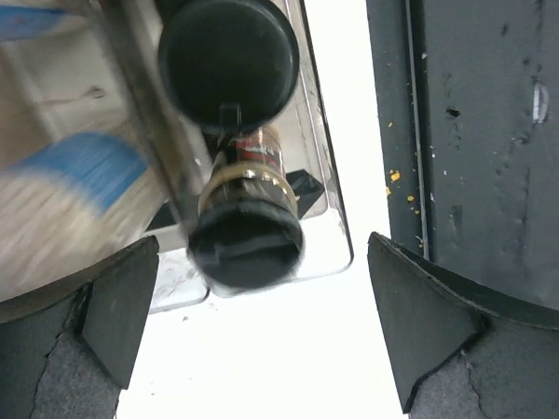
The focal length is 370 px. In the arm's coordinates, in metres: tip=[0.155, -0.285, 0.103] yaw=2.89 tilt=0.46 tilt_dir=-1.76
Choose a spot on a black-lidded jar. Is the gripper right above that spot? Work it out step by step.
Black-lidded jar: at (247, 239)
Spot straight below the gripper: (262, 242)
Offset right in the image ~ -0.003 m
Offset up in the image ~ 0.017 m
Image right, in the arm's axes = (cos(yaw), sin(yaw)) = (cos(2.89), sin(2.89)) = (-0.969, 0.249)
Image up, in the arm's axes = (-sin(yaw), cos(yaw)) = (-0.249, -0.969)
Move = offset right * image right + offset up * image up = -0.003 * (-0.969, 0.249) + 0.017 * (-0.249, -0.969) = (-0.001, -0.017) m
Target = tip + move = (0.155, -0.285) + (-0.001, -0.017) = (0.154, -0.302) m
Length of the move = sqrt((-0.001)**2 + (-0.017)**2) = 0.017 m
Lined up (within 0.02 m)? 0.017 < 0.02, so yes
